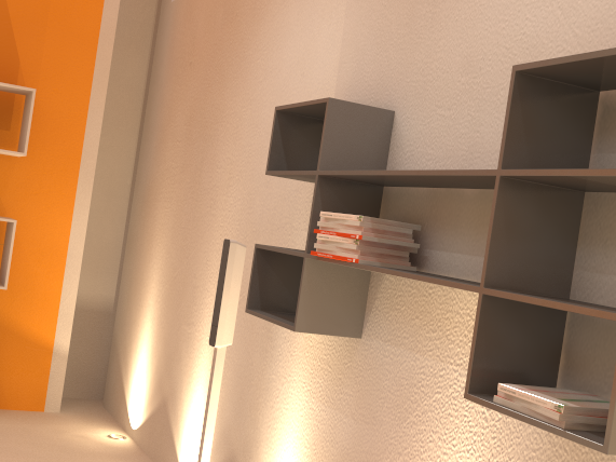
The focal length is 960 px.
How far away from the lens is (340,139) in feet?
10.5

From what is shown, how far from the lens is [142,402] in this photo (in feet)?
18.6

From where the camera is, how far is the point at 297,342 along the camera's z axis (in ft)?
12.4

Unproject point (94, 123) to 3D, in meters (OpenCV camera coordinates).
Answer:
(-1.38, -0.70, 6.18)

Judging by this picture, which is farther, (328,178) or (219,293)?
(219,293)

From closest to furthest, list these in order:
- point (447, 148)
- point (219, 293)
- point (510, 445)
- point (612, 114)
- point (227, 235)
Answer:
point (612, 114)
point (510, 445)
point (447, 148)
point (219, 293)
point (227, 235)

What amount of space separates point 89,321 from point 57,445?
4.86 ft

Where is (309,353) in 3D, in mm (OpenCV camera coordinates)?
(4, 468, 3656)

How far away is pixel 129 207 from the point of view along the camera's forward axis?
681 centimetres

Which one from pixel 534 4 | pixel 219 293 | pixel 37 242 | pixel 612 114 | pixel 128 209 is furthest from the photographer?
pixel 128 209

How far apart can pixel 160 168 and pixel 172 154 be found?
25cm

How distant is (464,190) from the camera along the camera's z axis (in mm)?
2829

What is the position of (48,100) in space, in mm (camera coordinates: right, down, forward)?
(-1652, -826, 6052)

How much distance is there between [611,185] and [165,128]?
4.31 meters

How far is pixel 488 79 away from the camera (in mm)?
2796

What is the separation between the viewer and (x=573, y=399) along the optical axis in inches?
80.5

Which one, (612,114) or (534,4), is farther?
(534,4)

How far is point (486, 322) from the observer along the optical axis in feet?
7.38

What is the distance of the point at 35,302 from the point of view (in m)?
6.09

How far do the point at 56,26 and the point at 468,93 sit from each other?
3.89m

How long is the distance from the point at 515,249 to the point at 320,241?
3.00 feet

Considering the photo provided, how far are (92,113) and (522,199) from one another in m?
4.39

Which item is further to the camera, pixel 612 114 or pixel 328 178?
pixel 328 178
